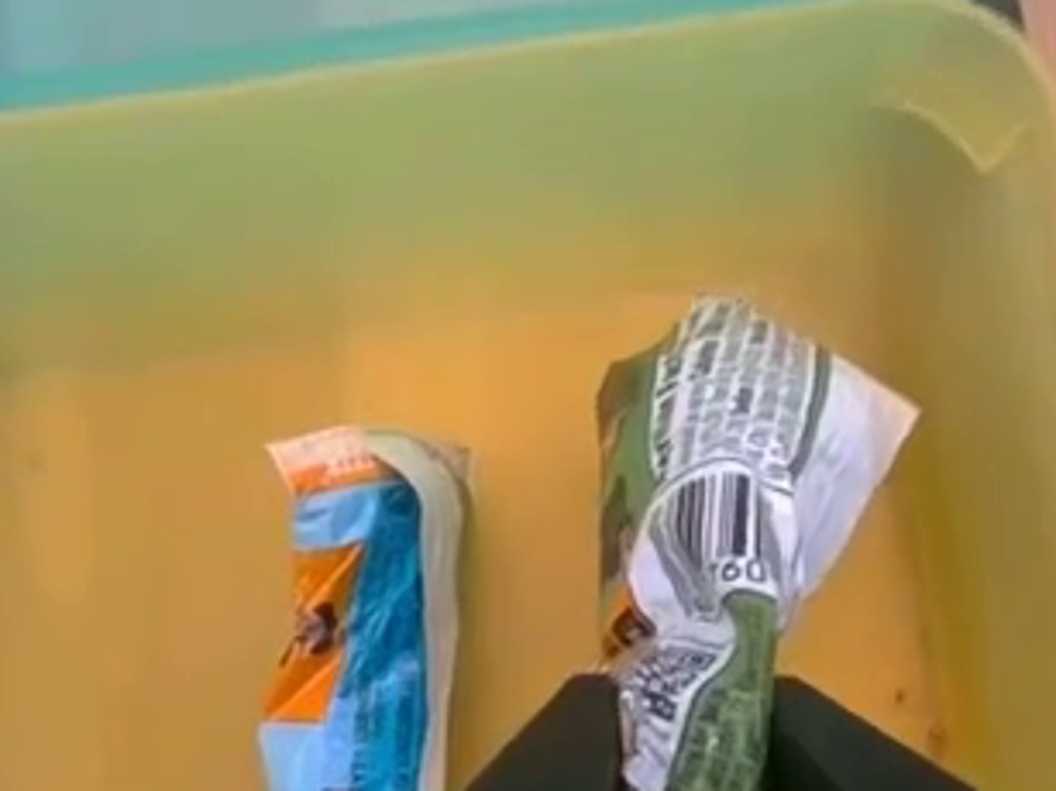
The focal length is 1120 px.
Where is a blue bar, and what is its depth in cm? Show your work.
Pixel: (352, 672)
Endpoints: (278, 677), (453, 683)
Size in the image = √((453 − 278)² + (683 − 677)²) = 175 px
Physical size ≈ 2.6 cm
Distance from the camera = focal length × physical size ÷ size in the image = 1120 × 2.6 ÷ 175 = 16.6 cm
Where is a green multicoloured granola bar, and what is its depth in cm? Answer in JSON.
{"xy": [710, 527], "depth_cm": 9.6}
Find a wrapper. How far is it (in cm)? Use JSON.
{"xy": [686, 751], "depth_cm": 8.9}
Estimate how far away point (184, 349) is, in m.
0.196
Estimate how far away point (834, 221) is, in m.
0.172
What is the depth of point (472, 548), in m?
0.188
